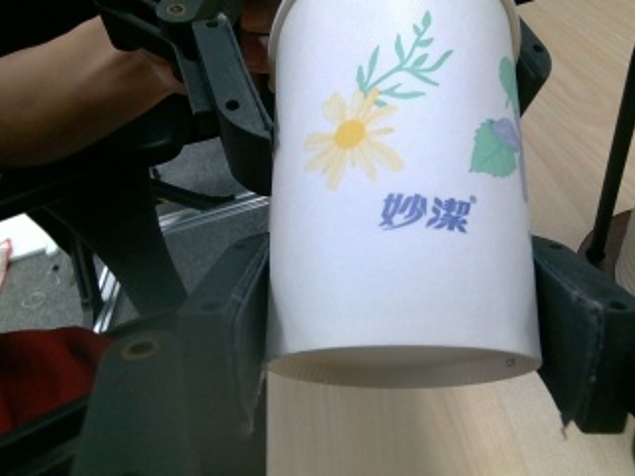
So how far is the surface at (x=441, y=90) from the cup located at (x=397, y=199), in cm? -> 2 centimetres.
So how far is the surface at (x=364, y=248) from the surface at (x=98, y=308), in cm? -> 122 centimetres.
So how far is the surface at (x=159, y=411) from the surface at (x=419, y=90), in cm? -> 6 centimetres.
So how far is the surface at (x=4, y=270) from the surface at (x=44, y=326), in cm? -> 34 centimetres.
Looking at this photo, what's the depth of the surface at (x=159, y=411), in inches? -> 2 inches.
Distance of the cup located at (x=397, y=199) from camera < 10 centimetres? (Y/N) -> Y.
